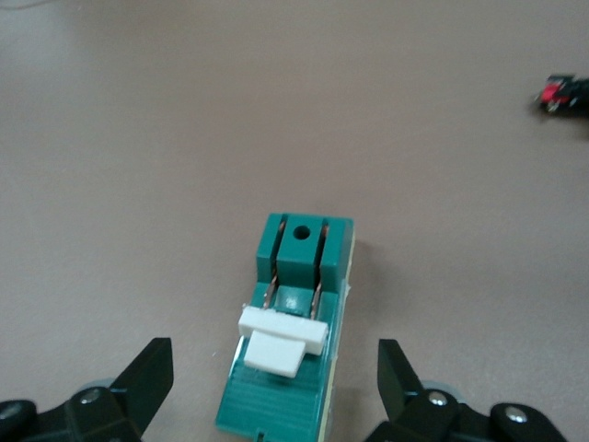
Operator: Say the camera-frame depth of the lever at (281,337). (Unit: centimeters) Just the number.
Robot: 15.3
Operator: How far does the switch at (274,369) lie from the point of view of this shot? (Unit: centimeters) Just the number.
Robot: 14.5
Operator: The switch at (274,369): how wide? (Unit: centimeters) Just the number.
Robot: 1.4
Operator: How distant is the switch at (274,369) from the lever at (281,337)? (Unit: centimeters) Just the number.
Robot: 1.3
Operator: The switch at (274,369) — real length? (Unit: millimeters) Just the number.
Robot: 23
